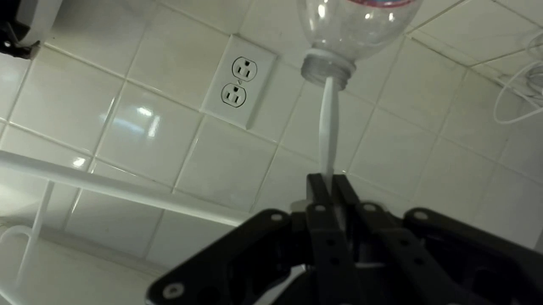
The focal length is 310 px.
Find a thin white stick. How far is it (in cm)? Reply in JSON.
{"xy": [329, 123], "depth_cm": 17.1}
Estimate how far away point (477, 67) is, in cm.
46.3
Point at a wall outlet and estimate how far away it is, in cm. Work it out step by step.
Location: (239, 82)
Edges: (224, 121), (255, 45)
Size in pixels = √((255 - 224)² + (121 - 45)²) = 82 px
True size ≈ 11.2 cm
Depth = focal length × true size / size in pixels = 310 × 11.2 / 82 = 42.3 cm
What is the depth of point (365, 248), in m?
0.12
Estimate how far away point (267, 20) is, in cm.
42.6
